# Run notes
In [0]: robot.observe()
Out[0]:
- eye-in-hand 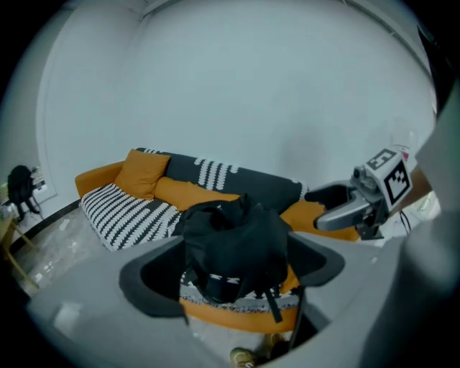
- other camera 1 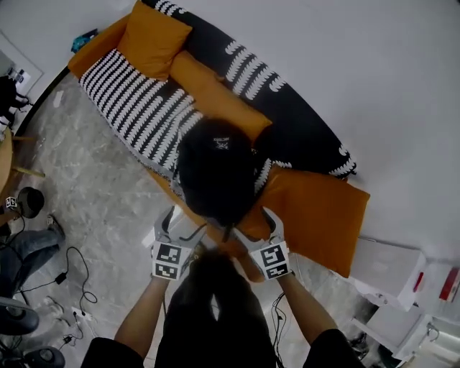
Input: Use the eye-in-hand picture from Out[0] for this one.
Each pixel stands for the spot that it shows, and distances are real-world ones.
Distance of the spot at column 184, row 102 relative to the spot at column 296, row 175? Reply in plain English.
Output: ~36.8 inches
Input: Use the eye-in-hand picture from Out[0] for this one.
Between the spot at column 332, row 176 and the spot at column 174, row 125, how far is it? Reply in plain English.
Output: The distance is about 46.9 inches.
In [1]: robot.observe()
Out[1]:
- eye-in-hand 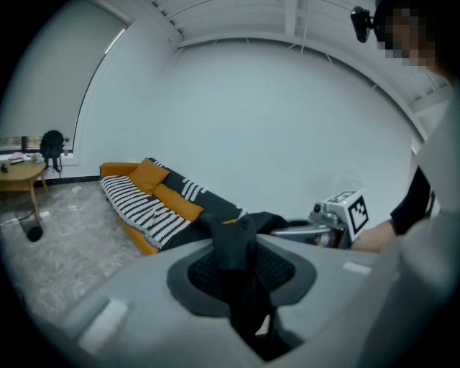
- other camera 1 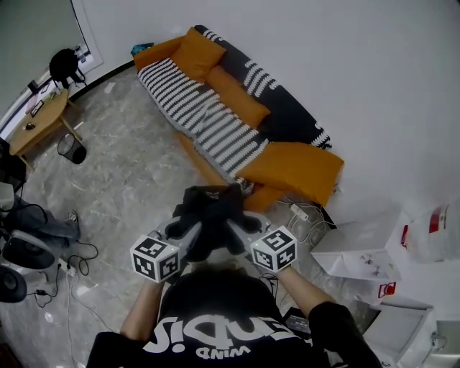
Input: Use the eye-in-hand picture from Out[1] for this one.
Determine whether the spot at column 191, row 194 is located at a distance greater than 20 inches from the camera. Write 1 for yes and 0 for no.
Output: 1
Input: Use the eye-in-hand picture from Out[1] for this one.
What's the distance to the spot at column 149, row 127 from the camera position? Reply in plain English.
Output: Roughly 52.8 inches.
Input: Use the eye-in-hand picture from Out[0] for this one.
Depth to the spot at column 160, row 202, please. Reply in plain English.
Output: Around 25.4 inches.
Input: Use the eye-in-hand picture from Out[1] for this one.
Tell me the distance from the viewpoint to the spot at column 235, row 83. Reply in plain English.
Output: The spot at column 235, row 83 sits about 37.1 inches away.
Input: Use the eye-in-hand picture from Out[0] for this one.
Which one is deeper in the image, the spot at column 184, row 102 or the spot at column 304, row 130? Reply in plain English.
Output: The spot at column 184, row 102 sits farther back.
